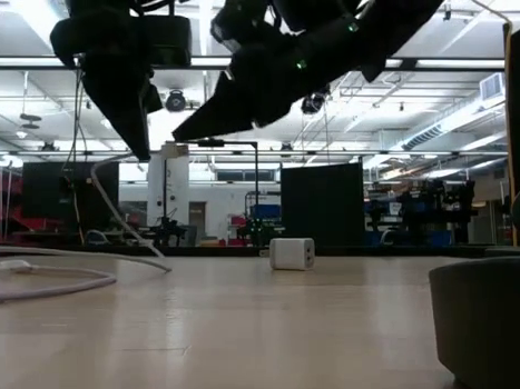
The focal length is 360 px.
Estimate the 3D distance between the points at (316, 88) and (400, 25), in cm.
9.8
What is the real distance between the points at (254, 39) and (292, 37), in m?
0.036
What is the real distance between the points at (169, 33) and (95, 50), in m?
0.083
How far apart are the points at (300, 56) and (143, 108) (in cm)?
16.2
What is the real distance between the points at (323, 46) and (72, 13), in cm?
24.2
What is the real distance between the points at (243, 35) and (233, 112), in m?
0.070
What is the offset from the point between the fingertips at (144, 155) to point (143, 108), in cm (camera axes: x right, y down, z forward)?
-0.3, -4.9, 0.9
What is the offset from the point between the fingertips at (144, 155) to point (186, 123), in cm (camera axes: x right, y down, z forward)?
4.3, -2.9, -1.0
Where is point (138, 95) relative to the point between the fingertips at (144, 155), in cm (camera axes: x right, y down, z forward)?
-0.2, -5.5, -1.7
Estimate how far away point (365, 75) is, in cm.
37.2
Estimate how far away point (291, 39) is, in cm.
33.7
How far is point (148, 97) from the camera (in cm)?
37.6
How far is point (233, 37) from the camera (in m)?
0.334
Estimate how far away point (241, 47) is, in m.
0.345
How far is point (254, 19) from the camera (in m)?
0.315
